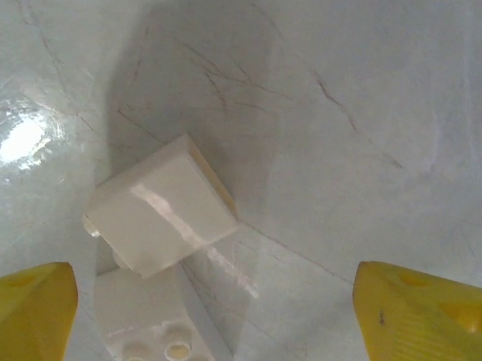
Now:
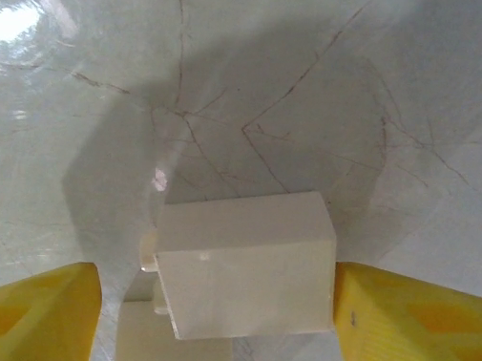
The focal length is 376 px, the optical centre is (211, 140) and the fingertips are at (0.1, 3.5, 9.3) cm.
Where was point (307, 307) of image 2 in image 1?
[208, 215]
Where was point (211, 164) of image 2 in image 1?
[110, 143]
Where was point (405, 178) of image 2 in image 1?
[246, 109]
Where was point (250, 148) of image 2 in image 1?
[129, 122]
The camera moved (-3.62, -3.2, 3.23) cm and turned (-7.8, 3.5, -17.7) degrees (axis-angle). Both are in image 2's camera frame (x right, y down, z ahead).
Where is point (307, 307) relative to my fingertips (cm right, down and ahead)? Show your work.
Match in image 1: (208, 215)
Lens distortion: small
Corrected for the turn = (208, 215) rotated by (7.8, -3.5, 17.7) degrees = (171, 156)
Shift in y = 156 - 307 = -151 px
Pixels from centre = 156 - 140 = 16 px
Depth = (focal length * move down - pixels from centre * move ahead) / shift = (376 * (-3.2) - 16 * 3.23) / (-151) = (-1203.2 - 51.68) / (-151) = -1254.88 / (-151) = 8.3 cm
Right of the camera = (x - centre x) * depth / focal length = (307 - 211) * 8.3 / 376 = 2.1 cm
Down from the camera = (y - centre y) * depth / focal length = (307 - 140) * 8.3 / 376 = 3.7 cm
From the fingertips = (right, down, depth) - fingertips = (2.1, 3.7, 8.3) - (0.1, 3.5, 9.3) = (2.0, 0.2, -1.0) cm
Is that point where the fingertips would close? maybe
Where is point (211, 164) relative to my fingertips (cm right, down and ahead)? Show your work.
Match in image 1: (110, 143)
Lens distortion: small
Corrected for the turn = (110, 143) rotated by (7.8, -3.5, 17.7) degrees = (96, 56)
Shift in x = 96 - 211 = -115 px
Pixels from centre = 96 - 211 = -115 px
Depth = (focal length * move right - pixels from centre * move ahead) / shift = (376 * (-3.62) - (-115) * 3.23) / (-115) = (-1361.12 - (-371.45)) / (-115) = -989.67 / (-115) = 8.6 cm
Right of the camera = (x - centre x) * depth / focal length = (211 - 211) * 8.6 / 376 = 0.0 cm
Down from the camera = (y - centre y) * depth / focal length = (164 - 140) * 8.6 / 376 = 0.5 cm
From the fingertips = (right, down, depth) - fingertips = (0.0, 0.5, 8.6) - (0.1, 3.5, 9.3) = (-0.1, -3.0, -0.7) cm
Is that point where the fingertips would close? no
